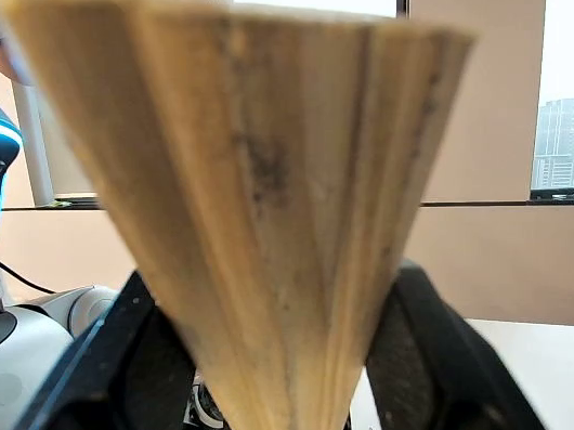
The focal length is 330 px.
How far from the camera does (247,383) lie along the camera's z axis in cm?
7.3

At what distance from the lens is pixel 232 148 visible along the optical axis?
5.0 centimetres

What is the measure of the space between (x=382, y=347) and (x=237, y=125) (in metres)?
0.056

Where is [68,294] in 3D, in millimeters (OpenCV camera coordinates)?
(-208, 76, 312)

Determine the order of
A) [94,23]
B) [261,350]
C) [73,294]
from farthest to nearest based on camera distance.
[73,294] → [261,350] → [94,23]

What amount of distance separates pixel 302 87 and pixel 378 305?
46 mm

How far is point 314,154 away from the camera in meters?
0.052

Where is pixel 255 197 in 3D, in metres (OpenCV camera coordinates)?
(-0.005, -0.003, 0.053)

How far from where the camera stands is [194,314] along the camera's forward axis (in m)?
0.063

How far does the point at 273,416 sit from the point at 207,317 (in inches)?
1.41

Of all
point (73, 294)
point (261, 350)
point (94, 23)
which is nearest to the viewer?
point (94, 23)

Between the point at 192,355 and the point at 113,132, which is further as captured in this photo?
the point at 192,355

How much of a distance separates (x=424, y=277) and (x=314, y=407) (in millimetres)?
42

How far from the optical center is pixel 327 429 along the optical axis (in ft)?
0.288

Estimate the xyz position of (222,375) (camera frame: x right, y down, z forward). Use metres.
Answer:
(-0.015, 0.036, 0.073)

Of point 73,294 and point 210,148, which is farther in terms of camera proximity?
point 73,294

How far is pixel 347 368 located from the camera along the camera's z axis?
7.6 centimetres

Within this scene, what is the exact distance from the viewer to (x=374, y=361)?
7.7 cm

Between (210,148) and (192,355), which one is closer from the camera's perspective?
(210,148)

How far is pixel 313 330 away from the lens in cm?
6.5

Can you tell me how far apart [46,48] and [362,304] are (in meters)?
0.066

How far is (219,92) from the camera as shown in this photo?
4.8 centimetres

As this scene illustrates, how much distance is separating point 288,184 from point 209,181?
12mm
